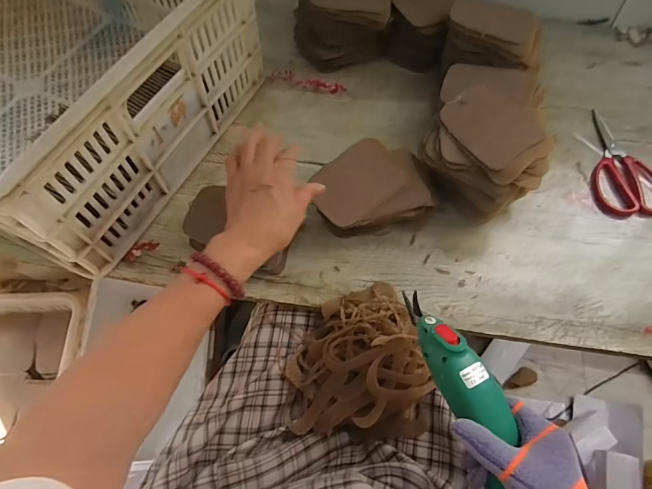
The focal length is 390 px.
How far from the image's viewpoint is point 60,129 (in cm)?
37.2

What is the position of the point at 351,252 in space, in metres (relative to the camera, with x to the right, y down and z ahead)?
(0.034, 0.011, 0.519)

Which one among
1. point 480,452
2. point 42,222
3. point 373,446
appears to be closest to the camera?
point 480,452

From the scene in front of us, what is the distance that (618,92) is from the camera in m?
0.654

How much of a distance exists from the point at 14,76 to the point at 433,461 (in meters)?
0.838

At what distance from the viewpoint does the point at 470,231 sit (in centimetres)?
53.4

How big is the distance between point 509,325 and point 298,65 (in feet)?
1.738

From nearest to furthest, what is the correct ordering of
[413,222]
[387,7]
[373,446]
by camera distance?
[373,446]
[413,222]
[387,7]

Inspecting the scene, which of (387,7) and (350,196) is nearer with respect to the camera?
(350,196)

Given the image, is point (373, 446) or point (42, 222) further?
point (373, 446)

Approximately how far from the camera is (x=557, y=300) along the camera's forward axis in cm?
48.3

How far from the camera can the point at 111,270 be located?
50.5 cm

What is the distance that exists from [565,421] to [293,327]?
2.628 feet

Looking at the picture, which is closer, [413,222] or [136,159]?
[136,159]

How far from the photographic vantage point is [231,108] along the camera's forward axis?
62.5cm

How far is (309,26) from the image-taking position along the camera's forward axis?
626 mm

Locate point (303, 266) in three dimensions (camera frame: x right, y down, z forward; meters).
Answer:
(-0.029, 0.029, 0.512)

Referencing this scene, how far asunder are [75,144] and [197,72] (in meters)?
0.191

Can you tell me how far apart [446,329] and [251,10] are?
50.5 centimetres

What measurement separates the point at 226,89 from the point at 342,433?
49.8cm

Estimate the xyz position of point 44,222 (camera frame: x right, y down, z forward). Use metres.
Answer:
(-0.271, -0.020, 0.399)

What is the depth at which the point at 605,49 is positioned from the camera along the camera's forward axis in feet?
2.316

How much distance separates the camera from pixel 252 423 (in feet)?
1.425
